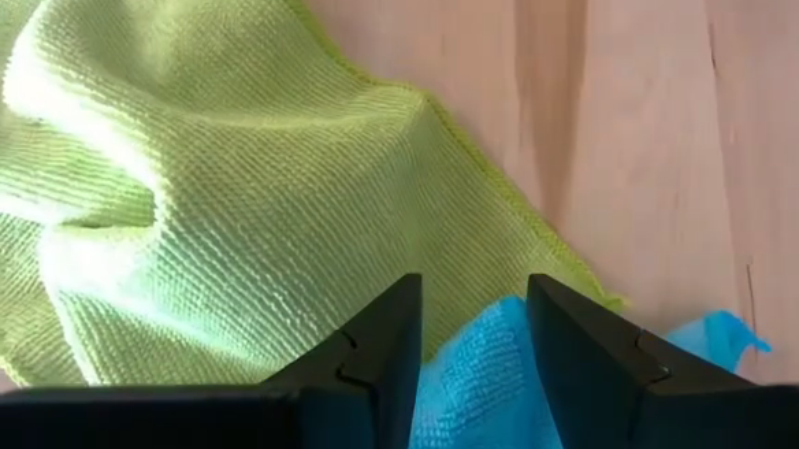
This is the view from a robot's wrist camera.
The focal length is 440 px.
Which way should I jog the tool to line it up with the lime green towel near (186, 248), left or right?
left
